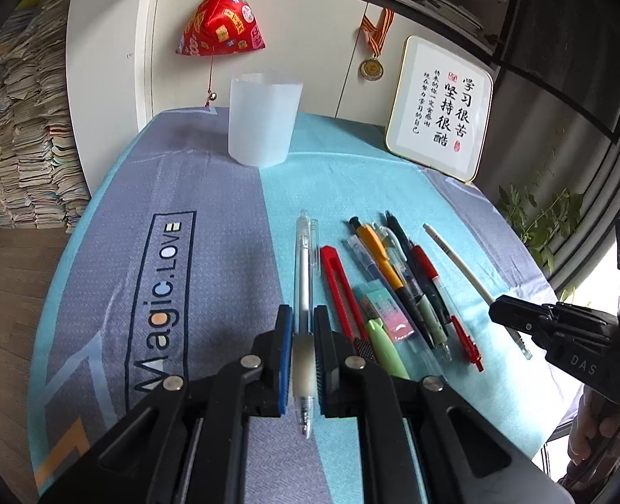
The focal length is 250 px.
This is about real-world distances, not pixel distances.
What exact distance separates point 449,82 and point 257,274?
44.7 cm

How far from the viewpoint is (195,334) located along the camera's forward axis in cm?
13.1

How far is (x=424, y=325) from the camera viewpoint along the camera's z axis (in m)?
0.164

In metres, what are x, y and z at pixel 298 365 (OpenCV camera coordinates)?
(-0.005, 0.049, 0.102)

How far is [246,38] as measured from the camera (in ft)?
1.256

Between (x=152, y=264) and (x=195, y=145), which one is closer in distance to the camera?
(x=152, y=264)

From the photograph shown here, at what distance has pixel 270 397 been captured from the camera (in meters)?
0.068

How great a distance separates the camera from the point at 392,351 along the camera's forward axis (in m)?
0.140

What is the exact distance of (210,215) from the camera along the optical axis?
0.651 ft

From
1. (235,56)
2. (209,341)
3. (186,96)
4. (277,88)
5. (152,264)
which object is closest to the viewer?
(209,341)

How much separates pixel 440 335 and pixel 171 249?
0.674ft

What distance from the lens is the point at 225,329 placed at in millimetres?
138

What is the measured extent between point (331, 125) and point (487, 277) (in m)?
0.349

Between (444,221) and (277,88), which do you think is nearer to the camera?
(277,88)

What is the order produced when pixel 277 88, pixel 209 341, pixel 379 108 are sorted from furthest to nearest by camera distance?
pixel 379 108
pixel 277 88
pixel 209 341

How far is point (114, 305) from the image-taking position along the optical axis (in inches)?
4.91

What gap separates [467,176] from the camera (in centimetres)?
38.4

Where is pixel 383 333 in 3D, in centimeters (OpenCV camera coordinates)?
(4.6, 5.1, 14.8)

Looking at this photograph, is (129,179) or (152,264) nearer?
(152,264)

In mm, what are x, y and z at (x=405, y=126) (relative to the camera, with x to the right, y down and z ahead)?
(158, -206, 357)

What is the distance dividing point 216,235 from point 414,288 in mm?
159

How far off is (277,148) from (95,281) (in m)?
0.221

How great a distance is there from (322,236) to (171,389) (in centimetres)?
16.9
